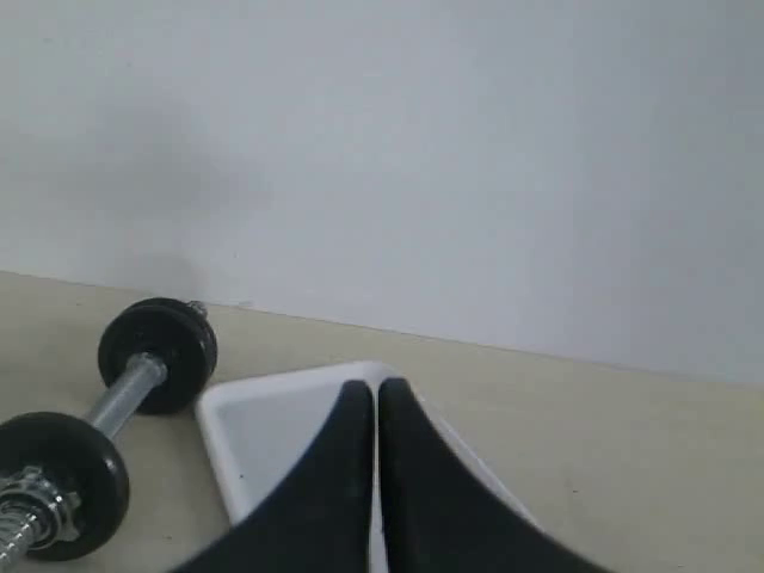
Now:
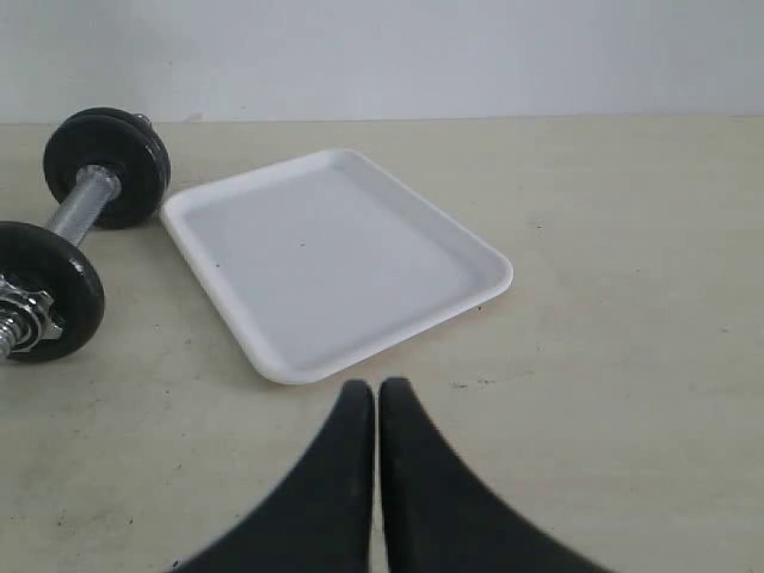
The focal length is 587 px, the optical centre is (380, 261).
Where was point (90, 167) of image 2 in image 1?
[143, 354]
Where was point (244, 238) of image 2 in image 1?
[272, 445]
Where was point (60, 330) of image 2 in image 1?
[77, 532]
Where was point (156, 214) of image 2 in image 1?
[193, 404]
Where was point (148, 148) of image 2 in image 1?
[201, 341]
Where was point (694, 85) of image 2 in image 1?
[726, 351]
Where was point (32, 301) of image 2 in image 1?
[59, 499]
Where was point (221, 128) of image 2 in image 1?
[267, 319]
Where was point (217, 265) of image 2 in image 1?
[241, 473]
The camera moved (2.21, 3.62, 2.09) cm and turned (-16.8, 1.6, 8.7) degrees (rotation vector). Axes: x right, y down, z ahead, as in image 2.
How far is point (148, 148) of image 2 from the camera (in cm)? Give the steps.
Match in image 1: (201, 341)
Lens distortion: small
Corrected for the turn = (201, 341) rotated by (16.8, -1.6, -8.7) degrees = (185, 196)
Parallax in y = 196 - 148 = 48 px
Pixels from centre = 196 - 261 = -65 px
Depth = (focal length · move down - pixels from centre · move ahead) / parallax = (587 · 3.62 - (-65) · 2.09) / 48 = (2124.94 - (-135.85)) / 48 = 2260.79 / 48 = 47.1 cm
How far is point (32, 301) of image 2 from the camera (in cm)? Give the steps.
Match in image 1: (59, 499)
Lens distortion: small
Corrected for the turn = (59, 499) rotated by (16.8, -1.6, -8.7) degrees = (89, 360)
Parallax in y = 360 - 301 = 59 px
Pixels from centre = 360 - 261 = 99 px
Depth = (focal length · move down - pixels from centre · move ahead) / parallax = (587 · 3.62 - 99 · 2.09) / 59 = (2124.94 - 206.91) / 59 = 1918.03 / 59 = 32.5 cm
